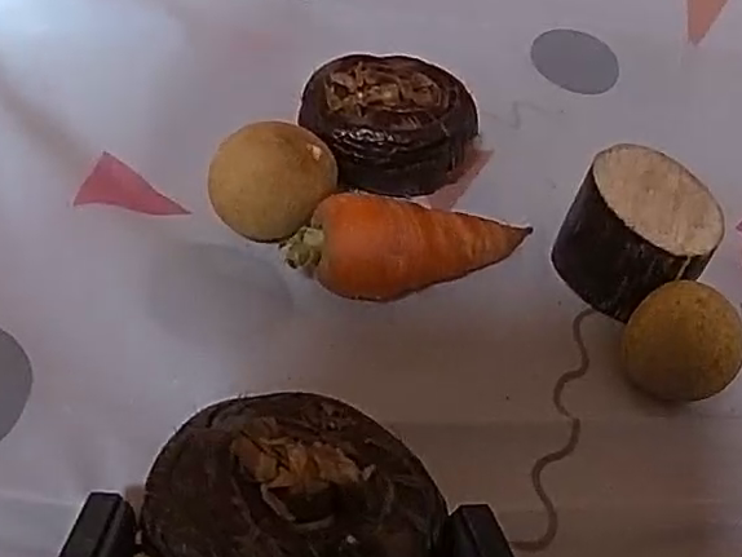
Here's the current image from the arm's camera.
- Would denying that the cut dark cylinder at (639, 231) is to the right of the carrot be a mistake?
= yes
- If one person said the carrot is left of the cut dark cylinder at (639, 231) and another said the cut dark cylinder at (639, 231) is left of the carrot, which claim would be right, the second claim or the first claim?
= the first claim
